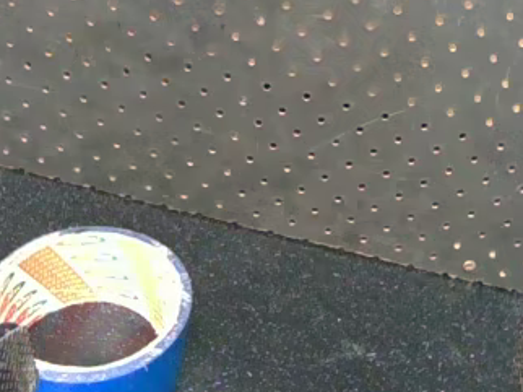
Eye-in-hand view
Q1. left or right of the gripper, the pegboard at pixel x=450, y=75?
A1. From the hand's current position, the pegboard is to the right.

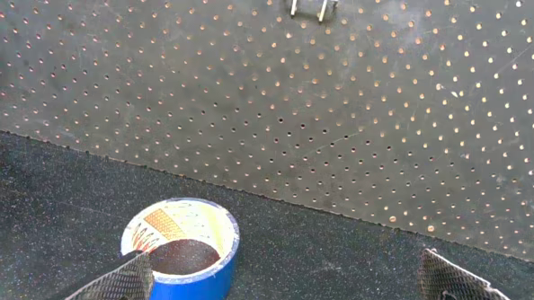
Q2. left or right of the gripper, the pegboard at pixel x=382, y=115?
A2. From the hand's current position, the pegboard is to the right.

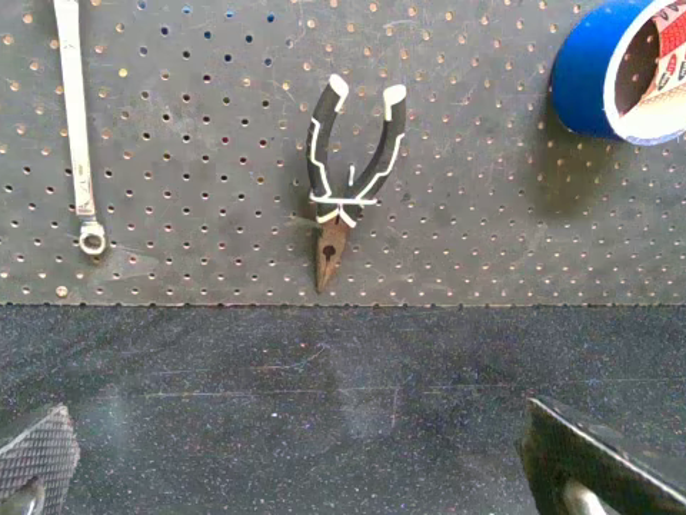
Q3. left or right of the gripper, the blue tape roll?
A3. From the hand's current position, the blue tape roll is to the right.

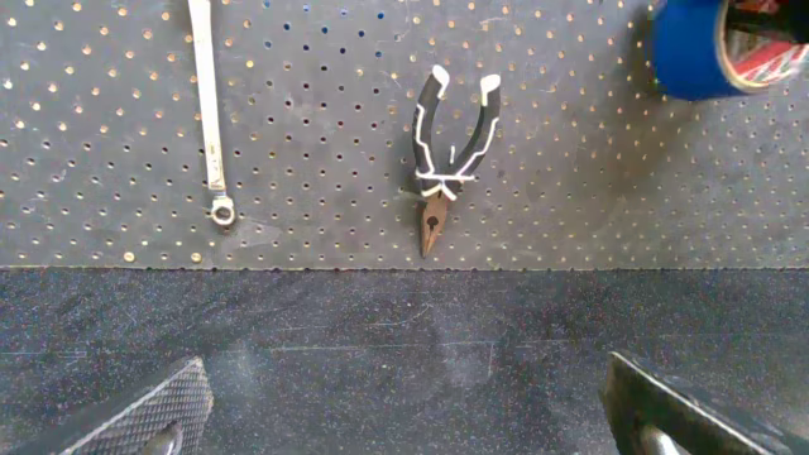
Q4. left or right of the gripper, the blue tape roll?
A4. From the hand's current position, the blue tape roll is to the right.

